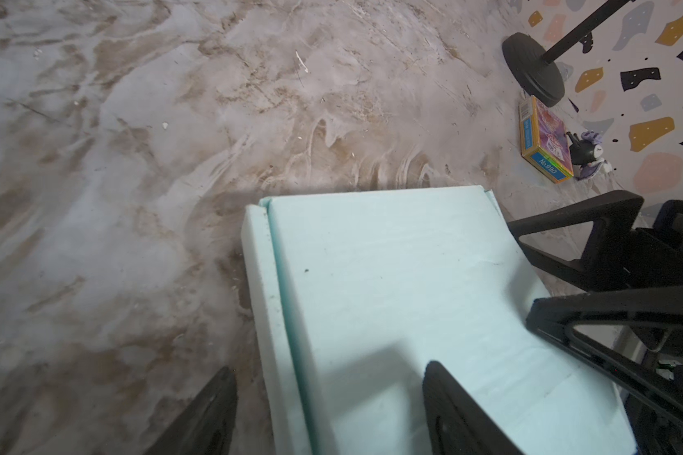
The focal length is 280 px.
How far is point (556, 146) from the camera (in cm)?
31.8
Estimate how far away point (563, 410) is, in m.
0.123
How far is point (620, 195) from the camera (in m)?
0.175
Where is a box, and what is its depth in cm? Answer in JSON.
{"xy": [543, 129], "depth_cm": 31.8}
